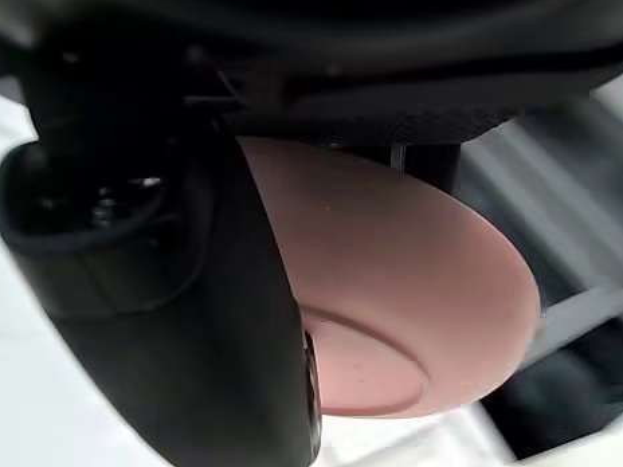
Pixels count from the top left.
Along the camera's viewing axis, pixel (386,401) is 11.0 centimeters out.
Relative to the camera, pixel (30,193) sits at a depth of 5.3 centimeters.
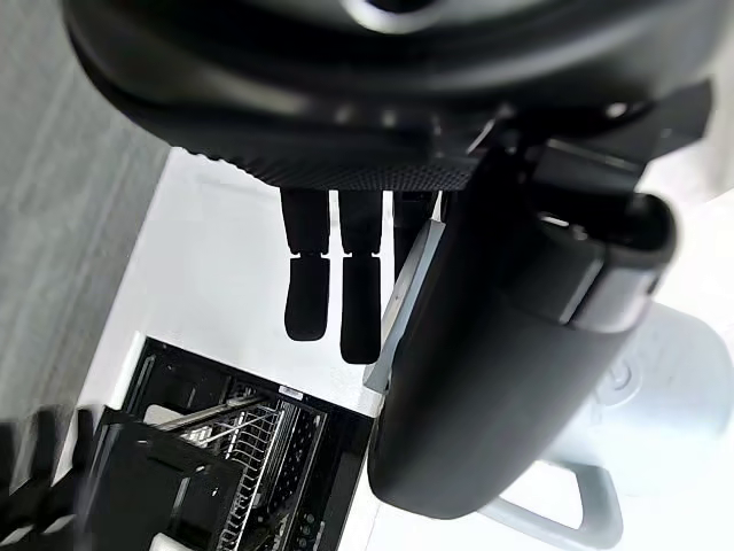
Along the camera's viewing axis, pixel (110,304) is 89.8 centimeters out.
Relative to the camera, pixel (184,297) sits at a depth of 87.2 centimeters.
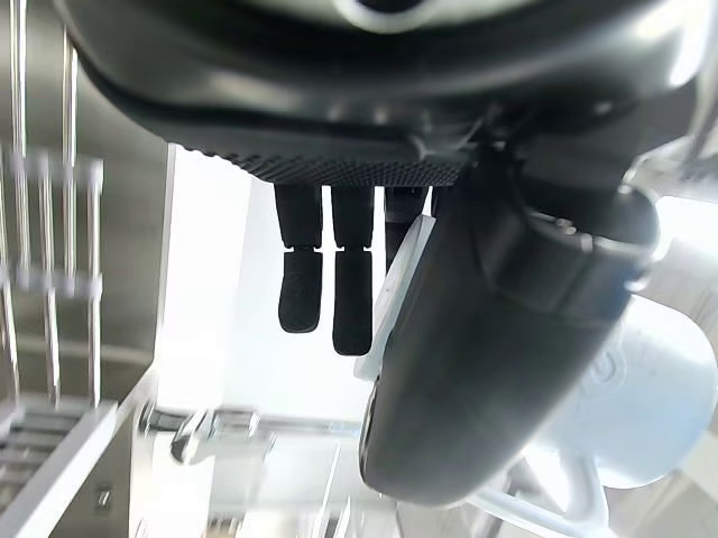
Along the camera's viewing axis, pixel (561,462) is 10.6 centimeters out.
Relative to the camera, pixel (506,498) sits at a depth of 9.7 centimeters.
